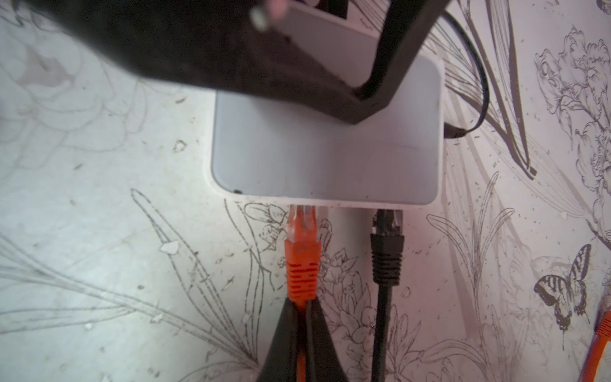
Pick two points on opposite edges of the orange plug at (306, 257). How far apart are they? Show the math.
Actual span ≈ 1.4 cm
Edges: (285, 257), (320, 258)
Apparent span = √((320 − 285)² + (258 − 257)²) = 35 px
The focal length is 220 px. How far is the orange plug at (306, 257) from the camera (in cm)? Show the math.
Depth = focal length × actual span ÷ apparent span = 220 × 1.4 ÷ 35 = 8.8 cm
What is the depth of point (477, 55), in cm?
14.5
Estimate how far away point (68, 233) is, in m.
0.073
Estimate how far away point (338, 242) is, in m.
0.107
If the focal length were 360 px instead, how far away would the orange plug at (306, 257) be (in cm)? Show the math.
Depth = focal length × actual span ÷ apparent span = 360 × 1.4 ÷ 35 = 14.4 cm
